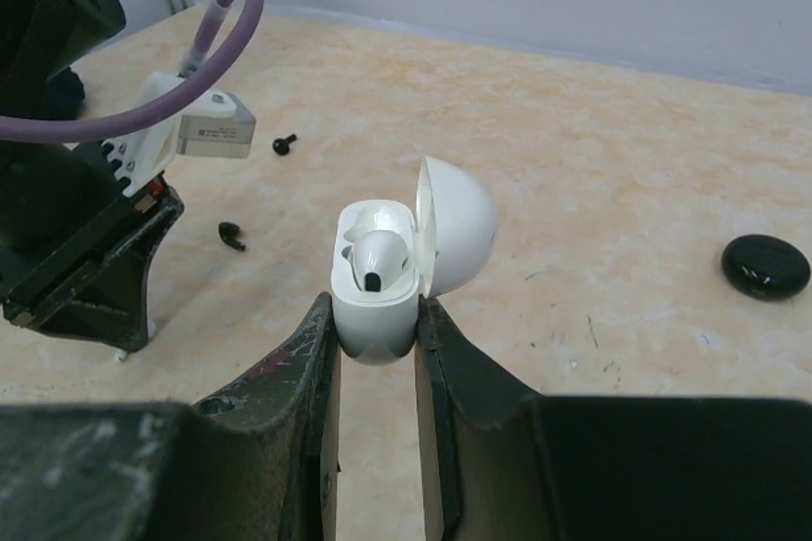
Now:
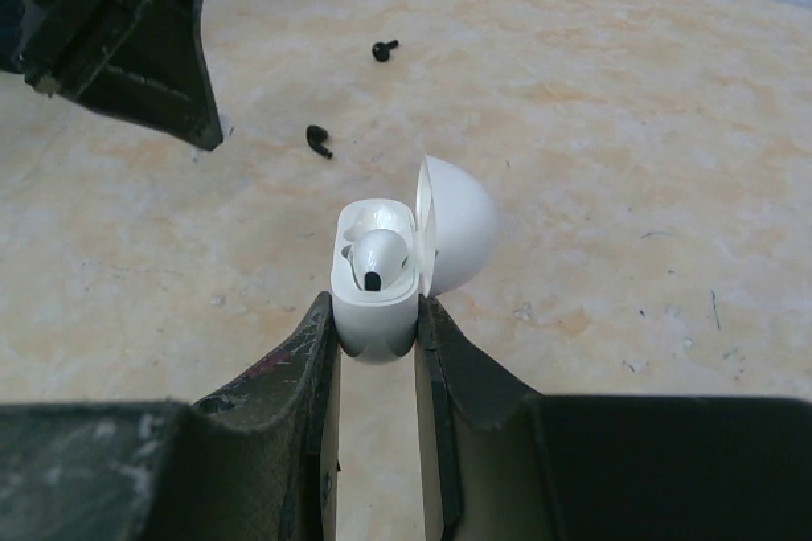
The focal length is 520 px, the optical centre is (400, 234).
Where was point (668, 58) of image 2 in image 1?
[530, 122]
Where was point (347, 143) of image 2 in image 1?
[258, 234]
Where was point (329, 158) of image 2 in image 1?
[243, 250]
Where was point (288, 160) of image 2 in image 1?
[204, 257]
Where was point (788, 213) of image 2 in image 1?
[640, 240]
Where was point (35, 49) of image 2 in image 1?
moved
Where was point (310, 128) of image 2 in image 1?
[221, 225]
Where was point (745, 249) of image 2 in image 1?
[609, 275]
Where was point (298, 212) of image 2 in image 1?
[218, 305]
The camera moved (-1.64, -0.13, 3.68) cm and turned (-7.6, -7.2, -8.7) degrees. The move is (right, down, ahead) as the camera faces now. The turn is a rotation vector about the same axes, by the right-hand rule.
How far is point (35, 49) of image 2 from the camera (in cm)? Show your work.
Match in image 1: it moved, so can't triangulate
Depth by eye ≈ 19.3 cm
